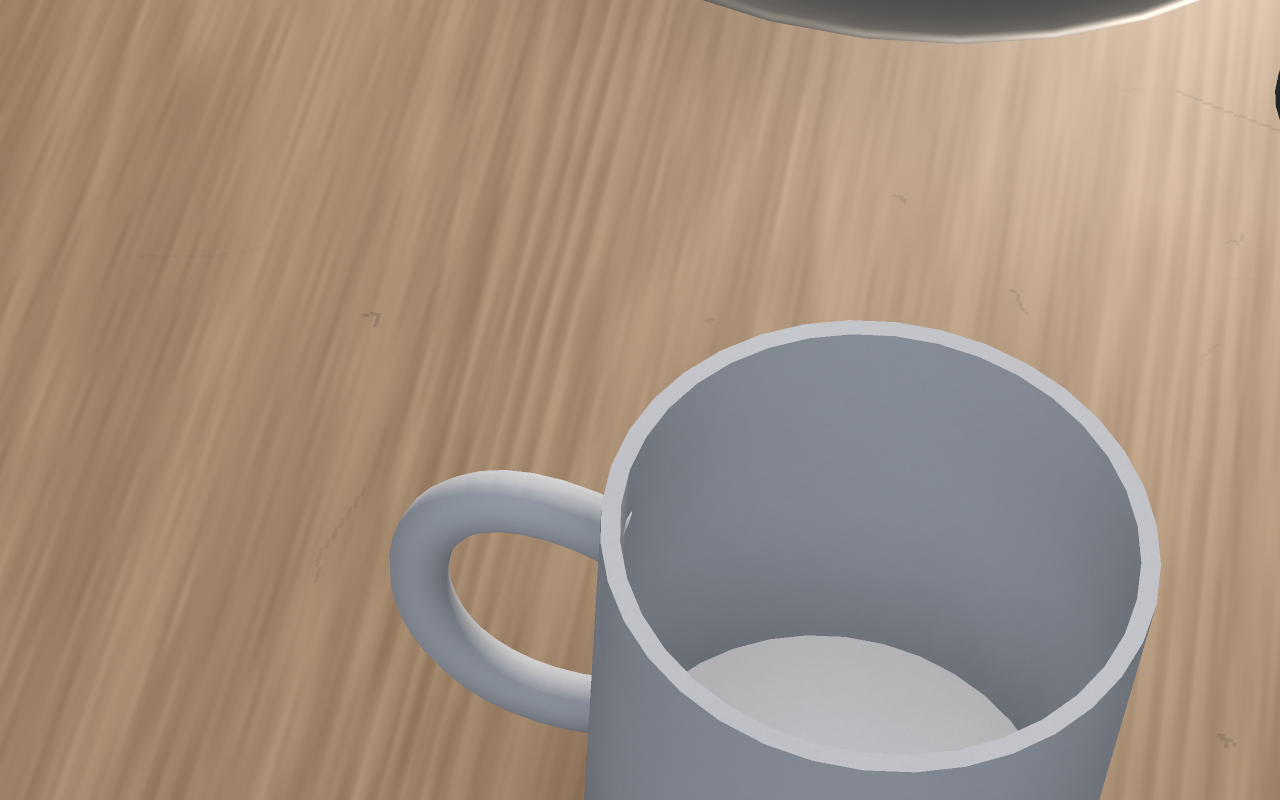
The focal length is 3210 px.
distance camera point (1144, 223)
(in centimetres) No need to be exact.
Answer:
65 cm
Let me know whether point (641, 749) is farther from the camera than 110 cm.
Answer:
no
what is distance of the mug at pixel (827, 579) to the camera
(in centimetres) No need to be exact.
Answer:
57 cm
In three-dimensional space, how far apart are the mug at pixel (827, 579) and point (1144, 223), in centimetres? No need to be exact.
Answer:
13 cm
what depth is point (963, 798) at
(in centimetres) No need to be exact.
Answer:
47 cm
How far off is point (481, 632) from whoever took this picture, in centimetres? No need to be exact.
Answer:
55 cm
